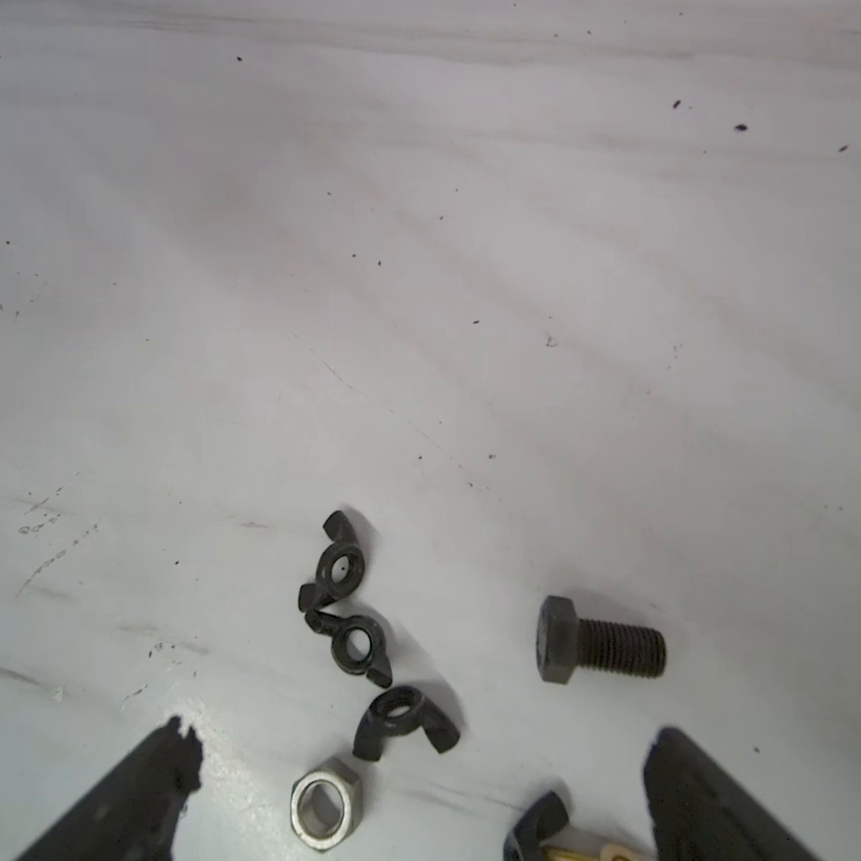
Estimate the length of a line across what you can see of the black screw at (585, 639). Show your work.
Actual size: about 4.3 cm
Edges: (536, 639), (663, 639)
Size in the image = 663 - 536 = 127 px
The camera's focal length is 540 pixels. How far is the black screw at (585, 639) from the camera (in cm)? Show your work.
Distance = focal length * actual size / size in the image = 540 * 4.3 / 127 = 18.3 cm
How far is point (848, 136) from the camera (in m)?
0.225
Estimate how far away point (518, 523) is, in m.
0.213
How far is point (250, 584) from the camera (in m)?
0.229
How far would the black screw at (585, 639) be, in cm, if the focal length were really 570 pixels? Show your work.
Distance = focal length * actual size / size in the image = 570 * 4.3 / 127 = 19.3 cm
